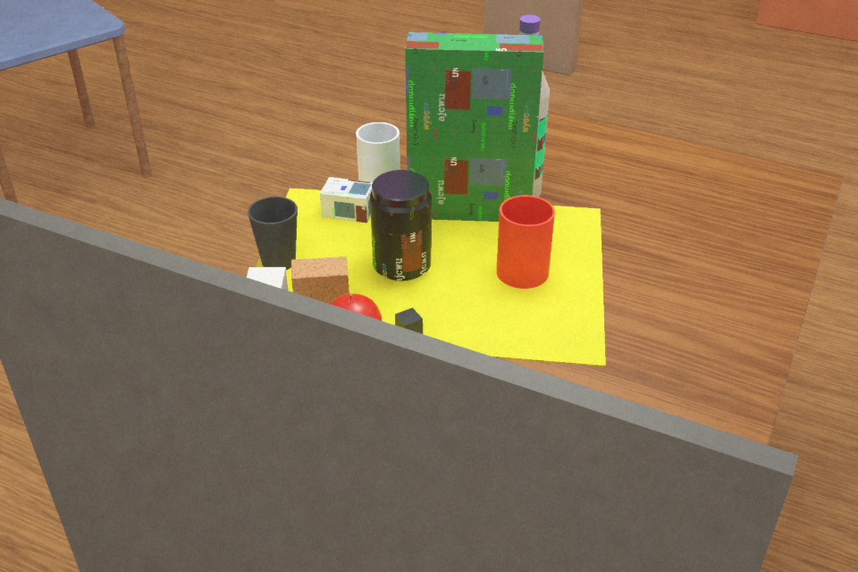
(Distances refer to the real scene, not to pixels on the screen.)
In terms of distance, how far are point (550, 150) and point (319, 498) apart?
0.990 meters

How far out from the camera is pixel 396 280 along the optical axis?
140.8 centimetres

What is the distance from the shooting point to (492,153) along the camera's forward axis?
1.457m

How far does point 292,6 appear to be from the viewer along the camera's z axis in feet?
12.394

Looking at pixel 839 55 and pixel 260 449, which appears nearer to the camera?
pixel 260 449

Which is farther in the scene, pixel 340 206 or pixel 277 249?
pixel 340 206

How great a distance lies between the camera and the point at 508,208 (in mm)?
1391

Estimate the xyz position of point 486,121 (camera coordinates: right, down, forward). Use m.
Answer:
(0.086, -0.245, 1.424)

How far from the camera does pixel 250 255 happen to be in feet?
8.136

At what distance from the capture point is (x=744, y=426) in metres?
1.186

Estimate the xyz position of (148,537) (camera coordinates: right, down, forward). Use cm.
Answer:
(-31.9, 28.7, 109.3)

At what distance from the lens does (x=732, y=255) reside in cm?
146.7

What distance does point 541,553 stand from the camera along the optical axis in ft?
2.572

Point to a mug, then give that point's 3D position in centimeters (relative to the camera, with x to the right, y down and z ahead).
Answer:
(525, 241), at (13.5, -6.2, 134.7)

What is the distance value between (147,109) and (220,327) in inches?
98.05

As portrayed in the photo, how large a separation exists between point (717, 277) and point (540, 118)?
0.362 meters

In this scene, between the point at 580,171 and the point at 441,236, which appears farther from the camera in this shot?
the point at 580,171

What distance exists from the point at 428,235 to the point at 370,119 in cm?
173.9
